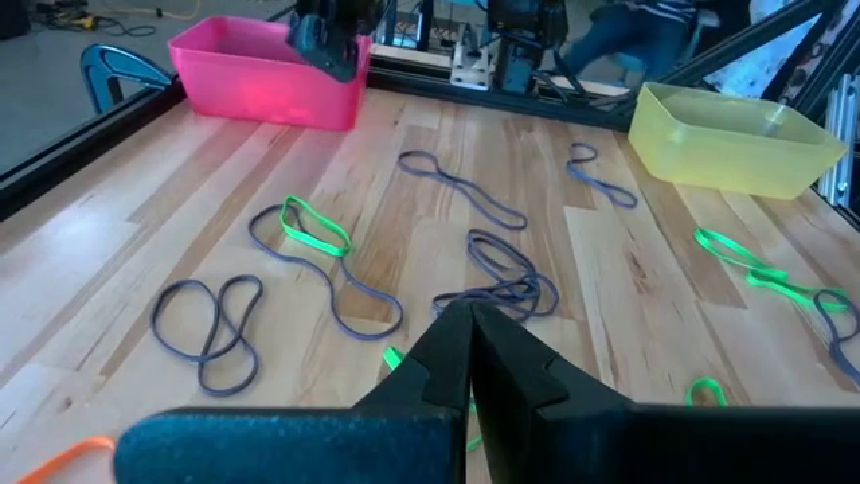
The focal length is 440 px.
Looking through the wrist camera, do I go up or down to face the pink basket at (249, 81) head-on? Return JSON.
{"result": "up"}
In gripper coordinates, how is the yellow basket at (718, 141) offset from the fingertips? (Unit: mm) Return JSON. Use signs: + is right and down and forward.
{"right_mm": 274, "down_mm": -6, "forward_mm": 345}
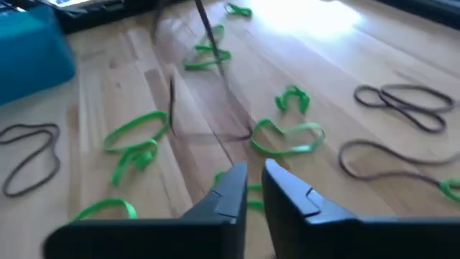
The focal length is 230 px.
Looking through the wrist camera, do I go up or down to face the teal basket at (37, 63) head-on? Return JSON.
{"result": "up"}
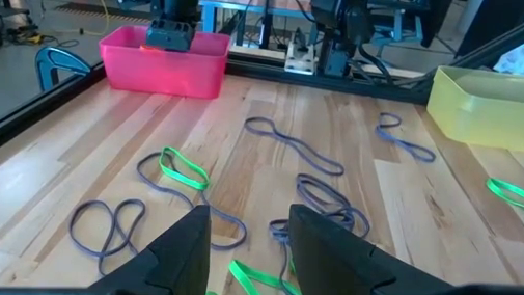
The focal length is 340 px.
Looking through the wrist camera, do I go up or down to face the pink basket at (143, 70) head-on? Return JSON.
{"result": "up"}
